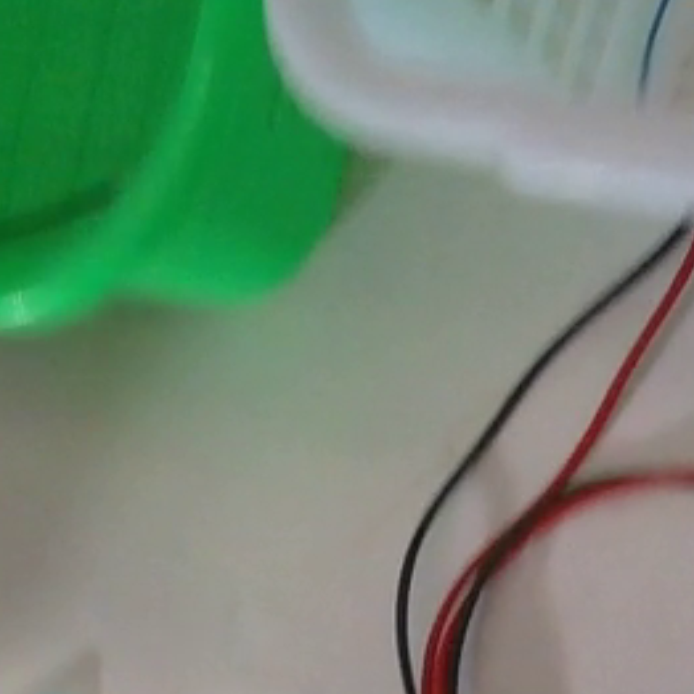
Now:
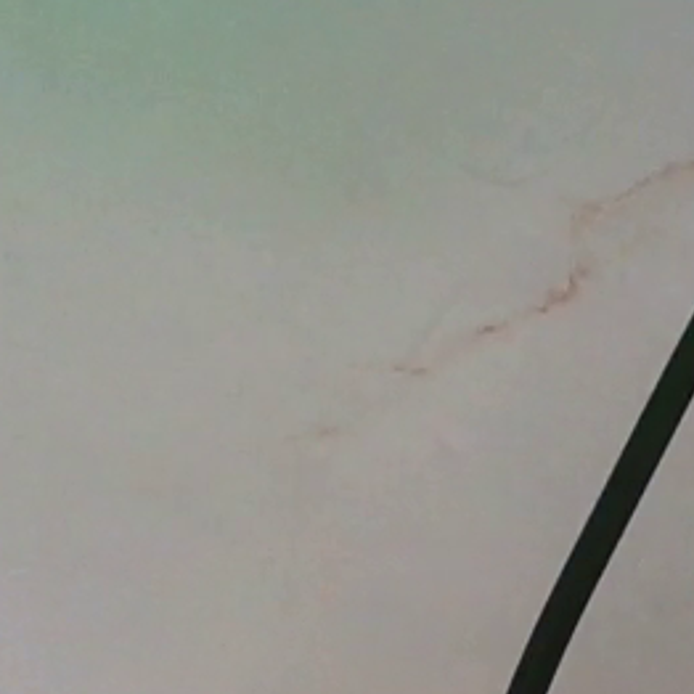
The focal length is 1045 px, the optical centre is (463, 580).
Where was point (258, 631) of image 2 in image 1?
[355, 617]
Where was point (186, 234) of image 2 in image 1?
[315, 469]
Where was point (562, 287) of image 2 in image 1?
[447, 457]
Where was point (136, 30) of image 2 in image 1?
[292, 401]
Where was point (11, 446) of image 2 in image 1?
[261, 563]
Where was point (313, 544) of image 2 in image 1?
[371, 576]
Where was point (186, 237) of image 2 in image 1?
[315, 470]
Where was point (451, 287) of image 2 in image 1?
[408, 466]
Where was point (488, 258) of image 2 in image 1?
[419, 453]
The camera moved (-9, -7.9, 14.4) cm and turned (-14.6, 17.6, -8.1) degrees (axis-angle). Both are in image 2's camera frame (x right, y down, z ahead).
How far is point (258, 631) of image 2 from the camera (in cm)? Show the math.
In image 1: (355, 617)
Lens distortion: small
Corrected for the turn = (355, 617) rotated by (14.6, -17.6, 8.1) degrees = (15, 295)
Shift in y = 295 - 631 = -336 px
Pixels from centre = 295 - 580 = -285 px
Depth = (focal length · move down - pixels from centre · move ahead) / shift = (1045 · (-7.9) - (-285) · 14.4) / (-336) = (-8255.5 - (-4104)) / (-336) = -4151.5 / (-336) = 12.4 cm
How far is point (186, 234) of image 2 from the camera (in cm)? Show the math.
In image 1: (315, 469)
Lens distortion: small
Corrected for the turn = (315, 469) rotated by (14.6, -17.6, 8.1) degrees = (-21, 109)
Shift in x = -21 - 186 = -207 px
Pixels from centre = -21 - 463 = -484 px
Depth = (focal length · move right - pixels from centre · move ahead) / shift = (1045 · (-9) - (-484) · 14.4) / (-207) = (-9405 - (-6969.6)) / (-207) = -2435.4 / (-207) = 11.8 cm
